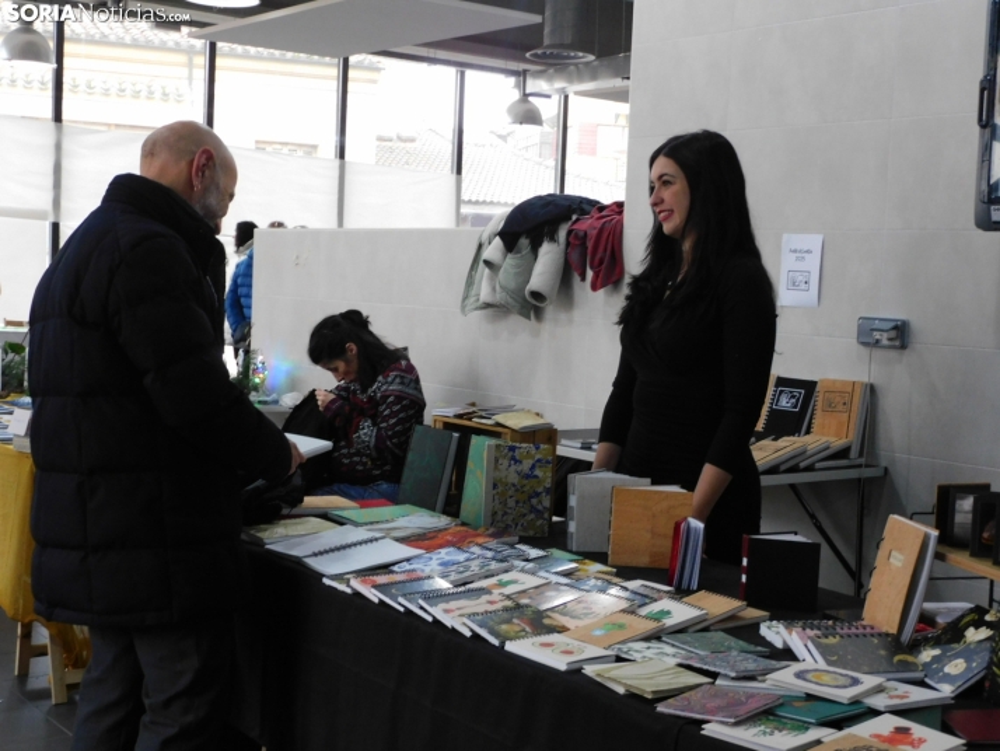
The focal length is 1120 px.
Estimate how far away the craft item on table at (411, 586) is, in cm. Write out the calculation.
Endpoints: (379, 600), (451, 586)
Real size ≈ 12.9 cm
Size in the image = √((451 - 379)² + (600 - 586)²) = 73 px
Distance from the camera = focal length × real size / size in the image = 1120 × 12.9 / 73 = 197.9 cm
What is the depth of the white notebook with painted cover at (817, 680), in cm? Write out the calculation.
Endpoints: (773, 672), (871, 693)
Real size ≈ 13.5 cm
Size in the image = √((871 - 773)² + (693 - 672)²) = 100 px
Distance from the camera = focal length × real size / size in the image = 1120 × 13.5 / 100 = 151.2 cm
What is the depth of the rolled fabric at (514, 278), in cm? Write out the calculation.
Endpoints: (523, 237), (519, 315)
Real size ≈ 32.1 cm
Size in the image = √((523 - 519)² + (315 - 237)²) = 78 px
Distance from the camera = focal length × real size / size in the image = 1120 × 32.1 / 78 = 460.9 cm
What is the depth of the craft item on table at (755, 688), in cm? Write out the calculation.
Endpoints: (718, 679), (805, 696)
Real size ≈ 12.0 cm
Size in the image = √((805 - 718)² + (696 - 679)²) = 89 px
Distance from the camera = focal length × real size / size in the image = 1120 × 12.0 / 89 = 151.0 cm
